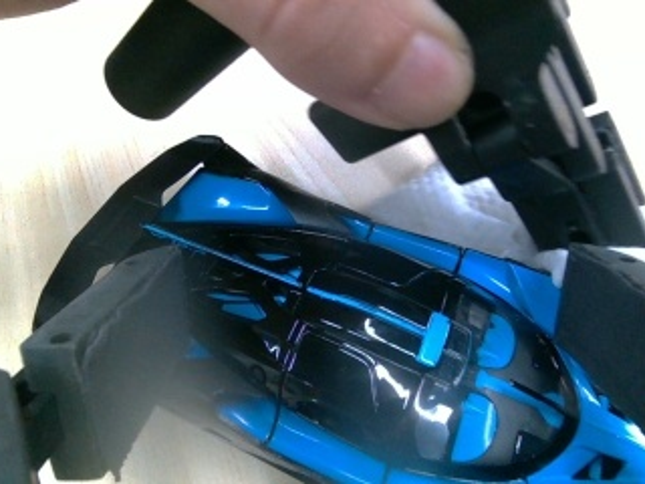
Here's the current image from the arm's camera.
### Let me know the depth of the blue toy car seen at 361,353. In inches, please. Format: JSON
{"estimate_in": 3.4}

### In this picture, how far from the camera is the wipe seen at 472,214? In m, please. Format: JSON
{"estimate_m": 0.141}

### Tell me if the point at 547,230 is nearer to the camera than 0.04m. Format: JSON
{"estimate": false}

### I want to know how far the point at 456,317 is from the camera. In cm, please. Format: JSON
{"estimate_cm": 9.4}

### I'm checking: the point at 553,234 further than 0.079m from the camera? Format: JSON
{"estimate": true}

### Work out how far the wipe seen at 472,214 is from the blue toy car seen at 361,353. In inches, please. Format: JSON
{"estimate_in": 3.0}

